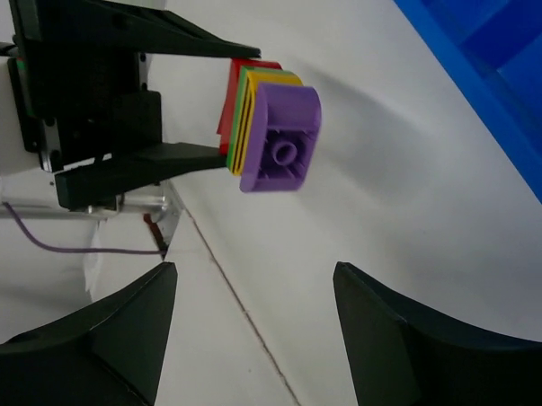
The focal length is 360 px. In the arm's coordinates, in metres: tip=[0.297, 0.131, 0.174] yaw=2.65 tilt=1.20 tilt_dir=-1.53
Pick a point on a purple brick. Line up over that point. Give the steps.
Purple brick: pixel (287, 117)
Spot straight below the gripper: (452, 259)
Offset right in the image ≈ -0.007 m
Offset up in the image ≈ 0.075 m
Image right, in the arm's axes = (cos(yaw), sin(yaw)) = (cos(2.65), sin(2.65)) = (-0.882, 0.472)
Image up, in the arm's axes = (-sin(yaw), cos(yaw)) = (-0.472, -0.882)
Move = offset right × image right + offset up × image up = -0.007 × (-0.882, 0.472) + 0.075 × (-0.472, -0.882) = (-0.029, -0.069) m
Target = tip + move = (0.297, 0.131) + (-0.029, -0.069) = (0.268, 0.062) m
Distance to move = √((-0.029)² + (-0.069)²) = 0.075 m
Lined up before moving (within 0.02 m)? 0.075 ≥ 0.02, so no
